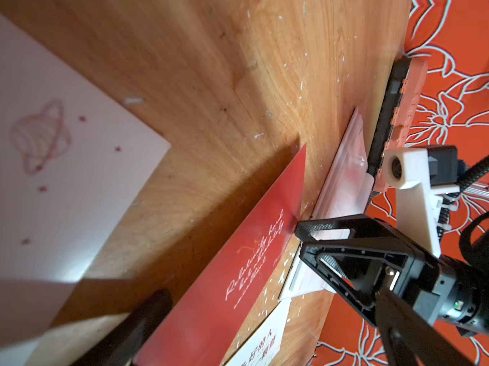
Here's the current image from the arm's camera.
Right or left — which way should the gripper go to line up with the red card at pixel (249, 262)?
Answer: left
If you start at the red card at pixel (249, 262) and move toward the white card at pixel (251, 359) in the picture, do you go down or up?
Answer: down
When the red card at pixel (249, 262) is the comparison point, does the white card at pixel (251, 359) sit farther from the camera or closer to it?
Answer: farther
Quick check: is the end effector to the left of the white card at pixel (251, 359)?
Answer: no
